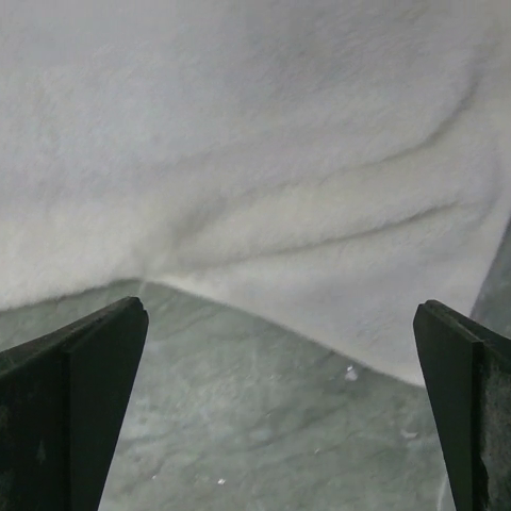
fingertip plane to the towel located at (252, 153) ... 2.3in
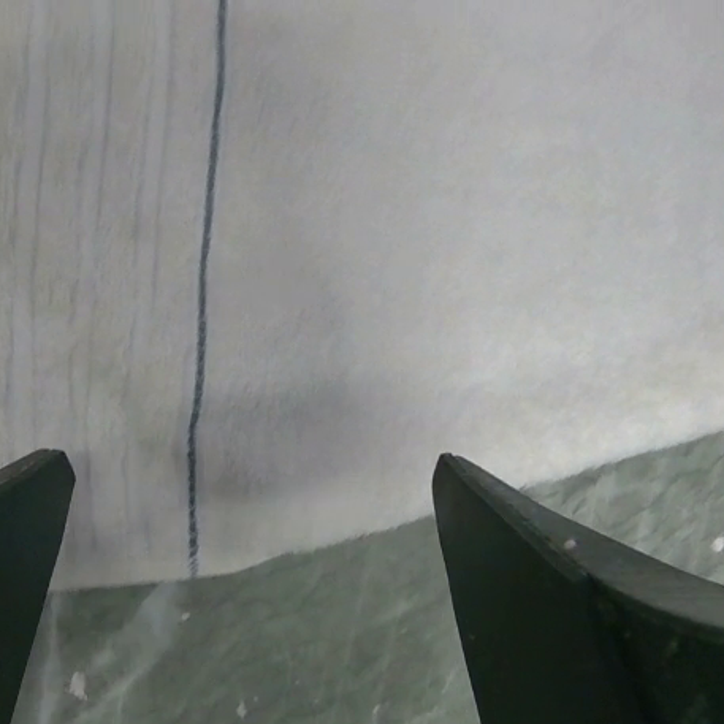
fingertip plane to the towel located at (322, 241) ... 2.9in
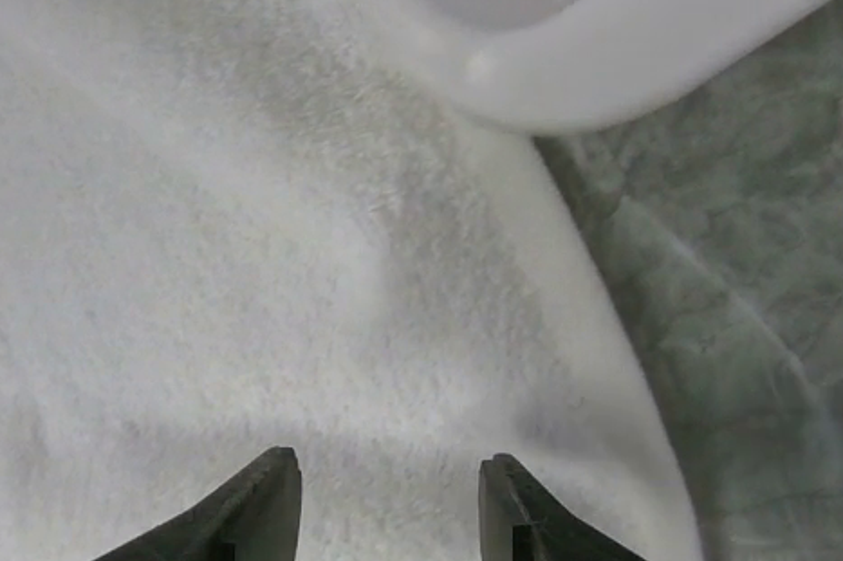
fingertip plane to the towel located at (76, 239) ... 3.2in
